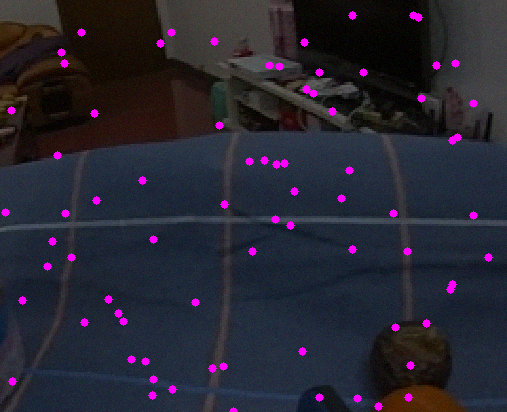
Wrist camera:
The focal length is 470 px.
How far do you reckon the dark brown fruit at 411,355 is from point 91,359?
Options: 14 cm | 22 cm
14 cm
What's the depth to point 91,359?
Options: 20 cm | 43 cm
20 cm
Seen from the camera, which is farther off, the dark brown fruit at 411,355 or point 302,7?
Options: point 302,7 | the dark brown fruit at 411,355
point 302,7
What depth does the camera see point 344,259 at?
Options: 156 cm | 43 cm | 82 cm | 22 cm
22 cm
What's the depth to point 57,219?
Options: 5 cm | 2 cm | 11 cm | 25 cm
25 cm
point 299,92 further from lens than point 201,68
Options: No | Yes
No
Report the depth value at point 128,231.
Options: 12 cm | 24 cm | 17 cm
24 cm
